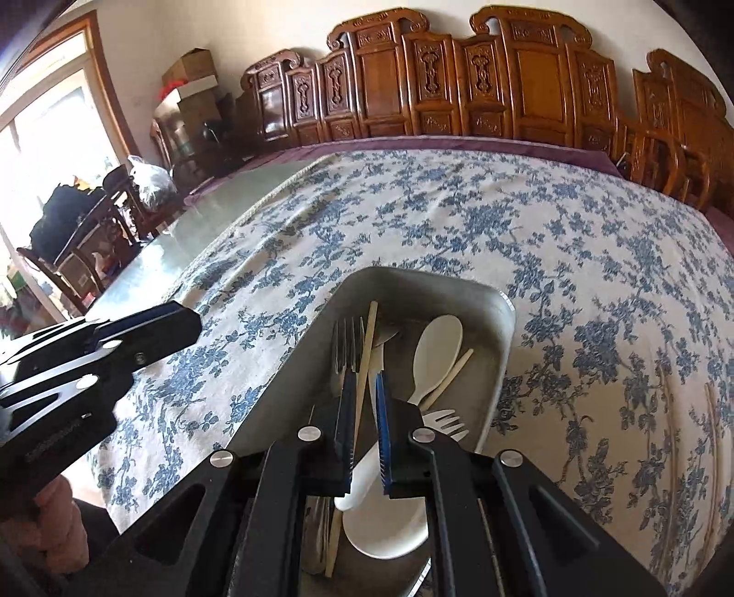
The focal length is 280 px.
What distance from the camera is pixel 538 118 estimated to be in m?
0.767

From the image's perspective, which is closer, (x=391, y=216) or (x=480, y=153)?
(x=391, y=216)

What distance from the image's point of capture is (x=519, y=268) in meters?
0.251

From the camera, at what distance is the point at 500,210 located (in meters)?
0.328

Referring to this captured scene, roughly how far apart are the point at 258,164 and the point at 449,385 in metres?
1.566

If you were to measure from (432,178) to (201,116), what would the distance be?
5.913ft

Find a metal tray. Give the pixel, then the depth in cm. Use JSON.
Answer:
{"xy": [500, 322], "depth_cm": 17.3}

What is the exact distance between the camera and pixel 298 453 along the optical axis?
0.069m

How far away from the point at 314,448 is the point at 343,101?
150.8cm

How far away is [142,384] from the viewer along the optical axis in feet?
0.808

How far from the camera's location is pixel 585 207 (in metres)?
0.302

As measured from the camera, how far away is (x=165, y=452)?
18.9cm

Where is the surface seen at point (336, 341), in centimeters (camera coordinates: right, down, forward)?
(-2.2, 2.3, 20.6)

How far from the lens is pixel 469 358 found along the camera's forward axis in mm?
198

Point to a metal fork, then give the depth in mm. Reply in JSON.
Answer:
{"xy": [347, 349], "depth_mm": 203}

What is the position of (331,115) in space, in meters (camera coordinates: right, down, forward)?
(-0.175, -0.998, 1.201)

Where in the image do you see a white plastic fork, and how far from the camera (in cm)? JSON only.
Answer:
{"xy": [443, 423], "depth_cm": 15.9}

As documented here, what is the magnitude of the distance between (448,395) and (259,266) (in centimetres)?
28.4

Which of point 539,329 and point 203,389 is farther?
point 203,389

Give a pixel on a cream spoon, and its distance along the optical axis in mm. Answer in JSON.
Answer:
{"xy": [436, 349], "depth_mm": 197}

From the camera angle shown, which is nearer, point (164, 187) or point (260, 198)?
point (260, 198)

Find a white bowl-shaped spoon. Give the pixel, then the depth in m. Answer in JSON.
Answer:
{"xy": [386, 528], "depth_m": 0.112}
